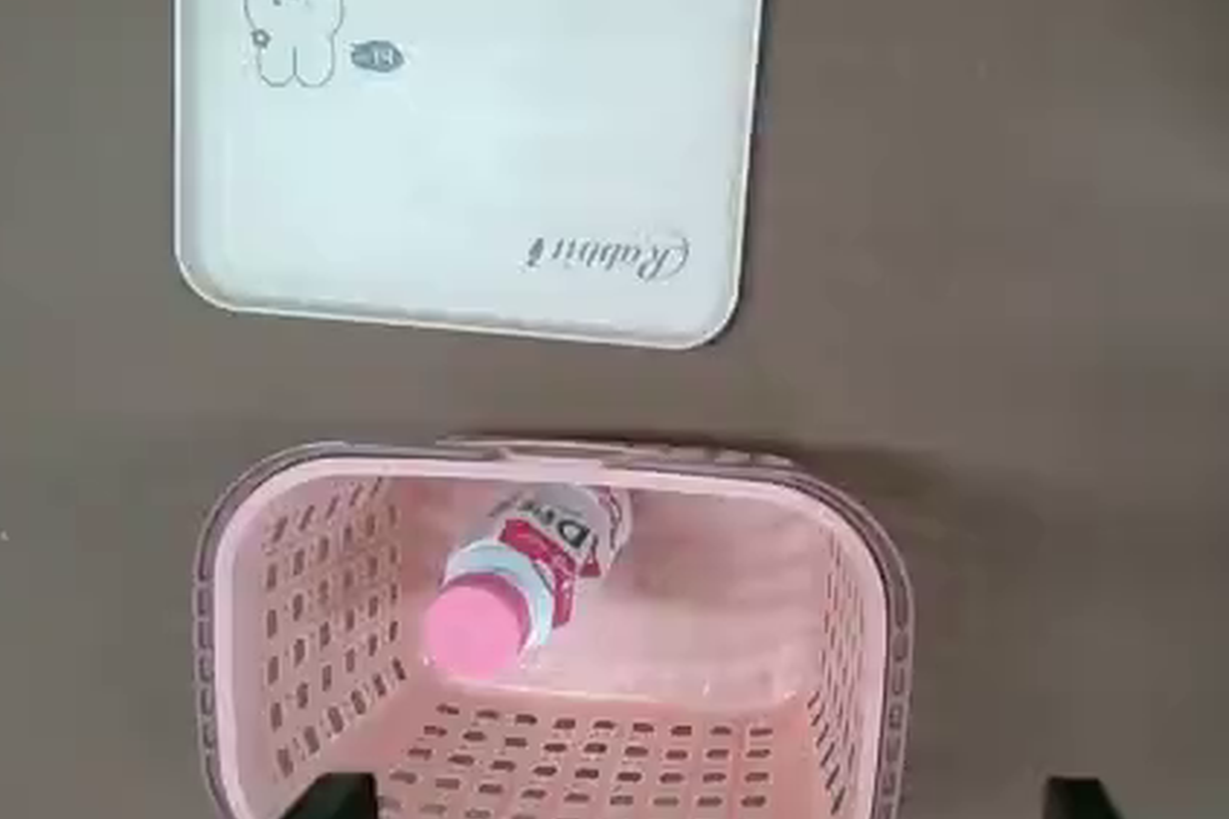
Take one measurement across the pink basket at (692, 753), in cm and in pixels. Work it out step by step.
True size ≈ 29.8 cm
Edges: (198, 644), (905, 697)
Apparent size = √((905 - 198)² + (697 - 644)²) = 709 px
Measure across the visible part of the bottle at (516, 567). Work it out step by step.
True size ≈ 5.2 cm
Edges: (481, 534), (569, 618)
Apparent size = √((569 - 481)² + (618 - 534)²) = 122 px
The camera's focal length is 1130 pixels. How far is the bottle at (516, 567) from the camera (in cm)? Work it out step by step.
Depth = focal length × true size / apparent size = 1130 × 5.2 / 122 = 48.2 cm
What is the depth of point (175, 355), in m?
0.628
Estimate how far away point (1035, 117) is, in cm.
59.4
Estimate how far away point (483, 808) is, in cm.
55.1
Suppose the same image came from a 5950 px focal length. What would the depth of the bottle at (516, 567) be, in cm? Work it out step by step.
Depth = focal length × true size / apparent size = 5950 × 5.2 / 122 = 253.6 cm
